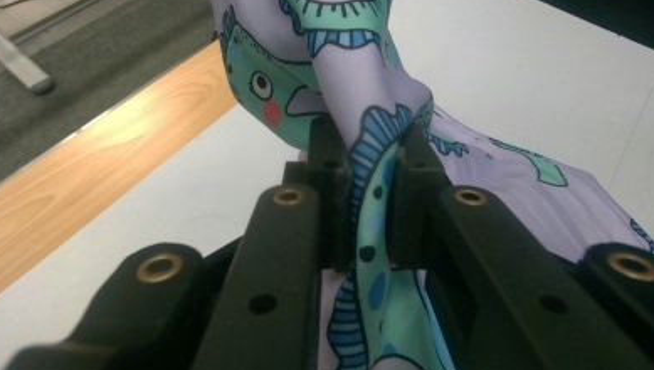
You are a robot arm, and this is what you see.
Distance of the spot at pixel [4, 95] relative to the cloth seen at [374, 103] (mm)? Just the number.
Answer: 1554
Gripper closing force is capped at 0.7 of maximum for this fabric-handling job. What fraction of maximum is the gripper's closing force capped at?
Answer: The closing force is capped at 0.7 of maximum.
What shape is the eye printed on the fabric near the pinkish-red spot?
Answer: Round, like a circle
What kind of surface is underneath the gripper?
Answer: It is a plain white tabletop-like surface with a light wood strip along its left side.
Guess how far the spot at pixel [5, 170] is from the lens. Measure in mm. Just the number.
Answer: 1056
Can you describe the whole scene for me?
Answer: A black two-fingered gripper is pinching a piece of lavender fabric printed with teal and blue cartoon sea creatures. Part of the fabric is bunched up in the grip, and the rest spreads out to the right over a white surface. A strip of light wood and a grey floor can be seen on the left.
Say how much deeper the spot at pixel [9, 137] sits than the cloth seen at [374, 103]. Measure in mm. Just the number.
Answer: 1022
